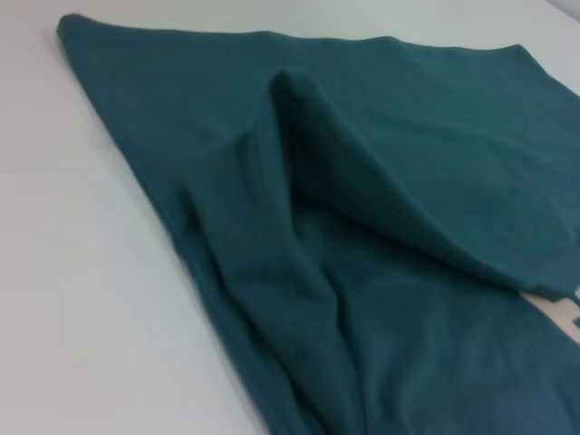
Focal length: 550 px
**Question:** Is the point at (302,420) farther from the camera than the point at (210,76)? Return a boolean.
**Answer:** False

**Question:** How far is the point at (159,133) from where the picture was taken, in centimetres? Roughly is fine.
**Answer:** 34

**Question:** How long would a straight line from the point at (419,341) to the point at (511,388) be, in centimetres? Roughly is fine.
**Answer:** 5

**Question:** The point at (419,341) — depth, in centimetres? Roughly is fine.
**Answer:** 26

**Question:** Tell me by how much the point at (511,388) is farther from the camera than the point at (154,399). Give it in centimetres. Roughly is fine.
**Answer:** 5

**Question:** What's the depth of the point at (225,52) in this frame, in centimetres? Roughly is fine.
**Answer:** 45

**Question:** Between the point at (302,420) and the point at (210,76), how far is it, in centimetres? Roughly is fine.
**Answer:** 27

